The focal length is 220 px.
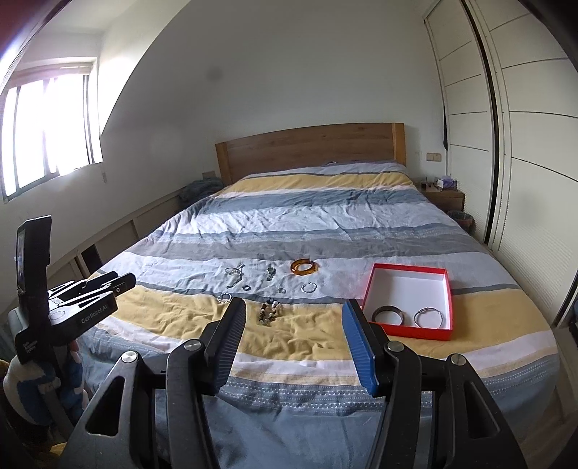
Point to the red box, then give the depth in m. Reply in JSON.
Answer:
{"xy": [408, 330], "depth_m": 0.379}

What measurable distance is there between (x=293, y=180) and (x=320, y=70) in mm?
1179

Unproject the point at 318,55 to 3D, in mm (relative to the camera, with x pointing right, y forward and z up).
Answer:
(235, 1539, 1823)

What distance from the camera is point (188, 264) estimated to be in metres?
0.781

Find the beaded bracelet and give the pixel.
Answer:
(271, 315)

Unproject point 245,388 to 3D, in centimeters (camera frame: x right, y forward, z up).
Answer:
(-8.6, 32.9, -25.3)

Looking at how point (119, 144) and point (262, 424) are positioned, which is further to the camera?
point (119, 144)

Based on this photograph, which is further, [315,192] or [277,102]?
[277,102]

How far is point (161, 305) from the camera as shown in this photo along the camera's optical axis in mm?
567

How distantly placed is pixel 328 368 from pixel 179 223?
124.0 cm

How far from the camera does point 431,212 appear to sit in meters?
0.939

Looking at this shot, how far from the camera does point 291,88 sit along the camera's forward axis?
174.4cm

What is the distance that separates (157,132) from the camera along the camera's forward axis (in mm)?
1724

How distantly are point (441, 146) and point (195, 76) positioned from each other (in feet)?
8.913

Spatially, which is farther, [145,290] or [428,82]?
[428,82]

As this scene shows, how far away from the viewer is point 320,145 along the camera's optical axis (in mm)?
1891

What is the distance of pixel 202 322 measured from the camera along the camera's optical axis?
495mm

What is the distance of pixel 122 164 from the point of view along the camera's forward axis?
4.569 ft

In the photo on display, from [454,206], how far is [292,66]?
1.983 m
